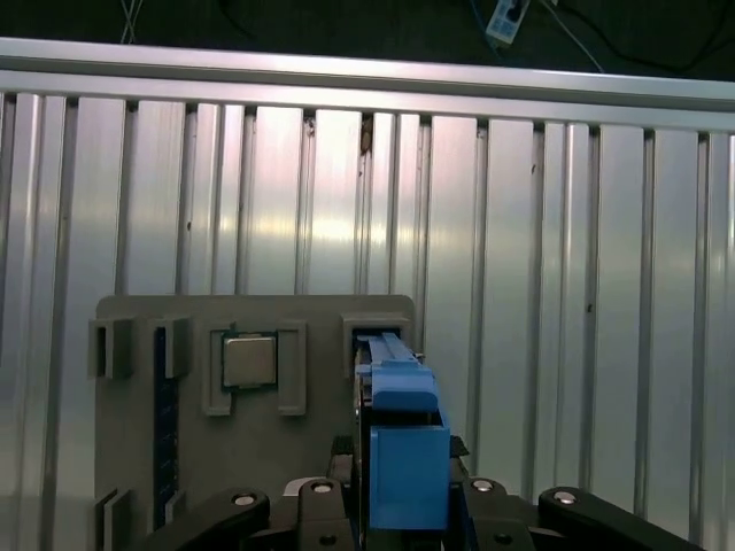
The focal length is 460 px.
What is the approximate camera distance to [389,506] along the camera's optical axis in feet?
0.39

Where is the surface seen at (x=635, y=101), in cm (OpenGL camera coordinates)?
(19.2, 12.7, -32.0)

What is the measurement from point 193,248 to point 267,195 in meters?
0.06

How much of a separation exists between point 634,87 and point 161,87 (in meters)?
0.33

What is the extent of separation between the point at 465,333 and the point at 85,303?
25.6 centimetres

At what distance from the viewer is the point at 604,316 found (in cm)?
31.5

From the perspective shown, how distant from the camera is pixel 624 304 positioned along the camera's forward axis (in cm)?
31.6

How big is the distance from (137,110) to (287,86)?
0.10 meters

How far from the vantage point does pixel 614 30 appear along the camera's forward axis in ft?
3.90

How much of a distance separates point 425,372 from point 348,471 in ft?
0.12

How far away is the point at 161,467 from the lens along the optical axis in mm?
273

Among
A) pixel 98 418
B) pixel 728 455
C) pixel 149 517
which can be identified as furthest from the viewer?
pixel 728 455

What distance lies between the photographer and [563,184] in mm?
319

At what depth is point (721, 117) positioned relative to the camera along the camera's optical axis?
320 millimetres

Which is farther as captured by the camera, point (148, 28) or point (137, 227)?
point (148, 28)

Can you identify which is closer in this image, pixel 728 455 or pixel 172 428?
pixel 172 428

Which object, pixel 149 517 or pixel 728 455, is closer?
pixel 149 517

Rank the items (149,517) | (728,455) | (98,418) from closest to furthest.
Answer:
(149,517), (98,418), (728,455)

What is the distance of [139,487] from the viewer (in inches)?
11.36

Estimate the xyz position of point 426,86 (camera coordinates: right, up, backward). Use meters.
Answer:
(0.043, 0.135, -0.314)

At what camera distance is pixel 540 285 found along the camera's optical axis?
0.32 metres

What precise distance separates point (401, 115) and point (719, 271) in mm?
250

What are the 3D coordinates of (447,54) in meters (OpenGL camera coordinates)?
(0.213, 0.585, -1.169)
